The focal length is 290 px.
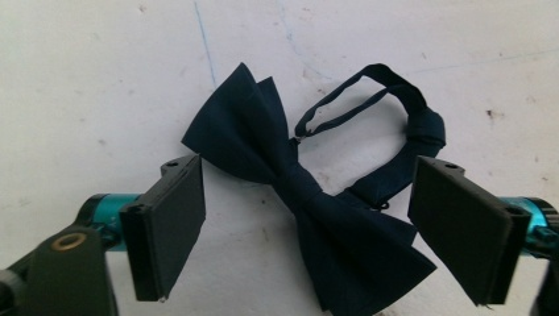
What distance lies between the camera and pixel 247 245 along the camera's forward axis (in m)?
0.134

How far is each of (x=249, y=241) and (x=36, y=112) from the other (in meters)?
0.124

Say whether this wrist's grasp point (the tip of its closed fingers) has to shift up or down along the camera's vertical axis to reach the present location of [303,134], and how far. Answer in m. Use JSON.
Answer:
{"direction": "up", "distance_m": 0.020}

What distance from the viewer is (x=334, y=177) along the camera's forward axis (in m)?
0.153

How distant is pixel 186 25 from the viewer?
17.5cm

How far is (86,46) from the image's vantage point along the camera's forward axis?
0.522ft

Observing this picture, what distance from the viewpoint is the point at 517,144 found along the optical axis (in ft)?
0.593

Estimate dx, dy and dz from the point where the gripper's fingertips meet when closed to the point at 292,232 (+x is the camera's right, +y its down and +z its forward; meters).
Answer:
(-0.004, 0.029, 0.026)

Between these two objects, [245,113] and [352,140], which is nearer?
[245,113]

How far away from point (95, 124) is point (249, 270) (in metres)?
0.106

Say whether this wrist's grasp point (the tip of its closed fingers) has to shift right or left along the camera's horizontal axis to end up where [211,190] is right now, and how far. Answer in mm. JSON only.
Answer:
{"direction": "left", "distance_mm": 43}

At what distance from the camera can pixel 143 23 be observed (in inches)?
6.71

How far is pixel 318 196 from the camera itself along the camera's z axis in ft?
0.395

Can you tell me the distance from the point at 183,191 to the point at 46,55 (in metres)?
0.137

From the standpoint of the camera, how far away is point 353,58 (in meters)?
0.186

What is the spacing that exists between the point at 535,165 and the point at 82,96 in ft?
0.875

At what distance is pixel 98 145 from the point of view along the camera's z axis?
0.460 feet

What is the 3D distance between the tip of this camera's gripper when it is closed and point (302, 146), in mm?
45

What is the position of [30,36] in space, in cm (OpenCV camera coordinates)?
(-13.7, -6.7, 15.6)

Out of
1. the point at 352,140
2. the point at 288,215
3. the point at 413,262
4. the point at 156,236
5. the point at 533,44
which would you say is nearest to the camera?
the point at 156,236

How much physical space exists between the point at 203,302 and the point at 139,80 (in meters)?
0.118

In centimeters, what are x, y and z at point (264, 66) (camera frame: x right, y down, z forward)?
(-0.9, -5.5, 17.2)

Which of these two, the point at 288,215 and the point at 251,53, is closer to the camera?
the point at 288,215

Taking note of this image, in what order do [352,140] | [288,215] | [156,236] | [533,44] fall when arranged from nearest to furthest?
[156,236] < [288,215] < [352,140] < [533,44]

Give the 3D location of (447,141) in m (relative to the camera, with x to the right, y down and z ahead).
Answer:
(0.102, -0.010, 0.173)

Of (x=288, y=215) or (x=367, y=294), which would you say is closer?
(x=367, y=294)

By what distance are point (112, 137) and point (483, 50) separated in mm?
251
